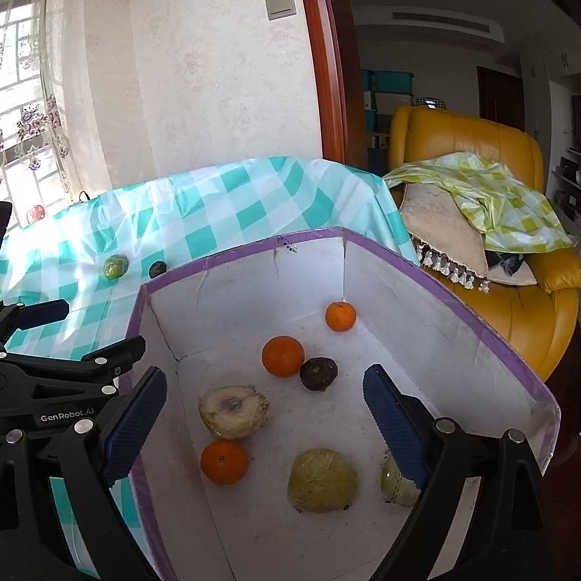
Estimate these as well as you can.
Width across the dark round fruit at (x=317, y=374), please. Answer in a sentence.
My estimate is 1.5 inches.
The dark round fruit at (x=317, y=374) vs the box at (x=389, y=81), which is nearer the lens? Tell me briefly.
Going with the dark round fruit.
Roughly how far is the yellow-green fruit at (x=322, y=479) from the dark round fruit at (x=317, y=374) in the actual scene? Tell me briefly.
roughly 4.3 inches
